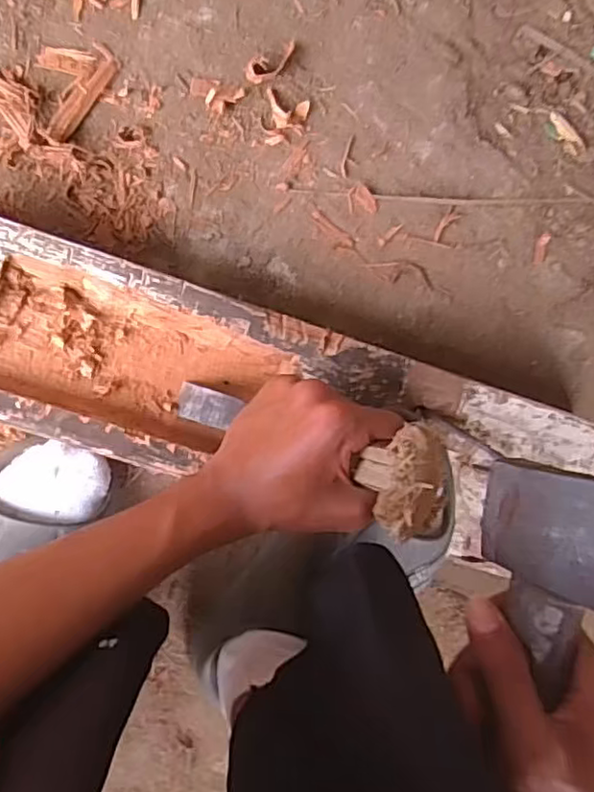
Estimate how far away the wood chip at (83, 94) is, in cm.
49.4
